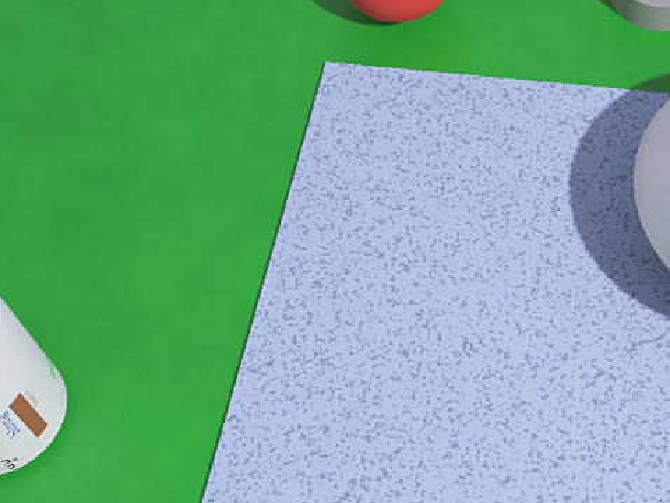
**distance camera point <2, 383>**
It's 0.479 m away.

**Looking at this photo, what's the depth of point <14, 400>?**
That's 0.492 m.

**Tell me whether point <531, 485> is closer to the camera than point <80, 52>.**
yes

**Point <145, 496> — depth?**
The camera is 0.517 m from point <145, 496>.

